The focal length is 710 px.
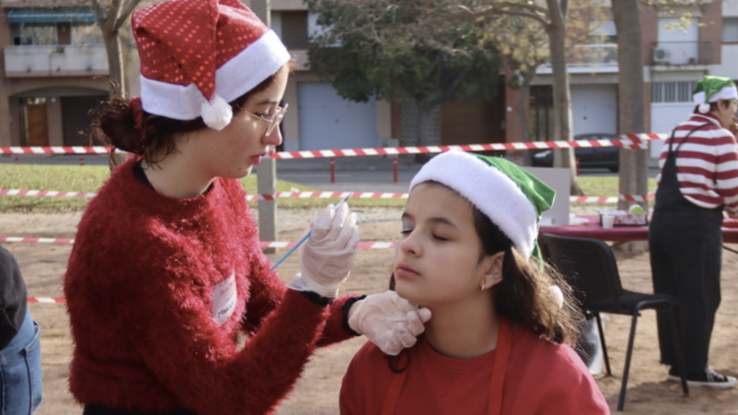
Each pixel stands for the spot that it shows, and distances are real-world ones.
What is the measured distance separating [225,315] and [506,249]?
28.9 inches

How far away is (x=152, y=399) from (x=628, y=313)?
10.4ft

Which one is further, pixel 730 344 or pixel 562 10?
pixel 562 10

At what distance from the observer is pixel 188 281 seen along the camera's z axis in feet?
5.26

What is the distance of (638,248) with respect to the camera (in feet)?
28.0

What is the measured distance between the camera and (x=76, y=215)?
1178cm

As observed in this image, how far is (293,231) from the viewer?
10289 mm

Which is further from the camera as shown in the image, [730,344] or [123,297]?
[730,344]

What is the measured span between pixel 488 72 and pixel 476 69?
69 cm

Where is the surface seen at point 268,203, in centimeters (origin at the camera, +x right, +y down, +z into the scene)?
(-116, -5, 823)

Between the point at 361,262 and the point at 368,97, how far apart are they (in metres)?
23.3

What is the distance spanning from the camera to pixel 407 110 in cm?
3156

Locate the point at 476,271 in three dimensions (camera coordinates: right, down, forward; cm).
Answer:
(27, 16, 179)

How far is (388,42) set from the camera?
13.1 m

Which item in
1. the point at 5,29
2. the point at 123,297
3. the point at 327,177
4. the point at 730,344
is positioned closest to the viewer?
the point at 123,297

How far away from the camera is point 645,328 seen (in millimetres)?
5656

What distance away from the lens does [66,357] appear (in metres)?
4.99

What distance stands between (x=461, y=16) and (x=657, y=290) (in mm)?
8036

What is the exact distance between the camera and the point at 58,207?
12.5m

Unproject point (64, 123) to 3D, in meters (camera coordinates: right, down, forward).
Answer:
(-14.53, -4.01, 34.06)

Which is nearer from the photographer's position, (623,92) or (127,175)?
(127,175)

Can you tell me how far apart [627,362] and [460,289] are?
2705 millimetres

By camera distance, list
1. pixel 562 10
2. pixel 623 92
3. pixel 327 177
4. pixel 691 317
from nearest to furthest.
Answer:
pixel 691 317, pixel 623 92, pixel 562 10, pixel 327 177
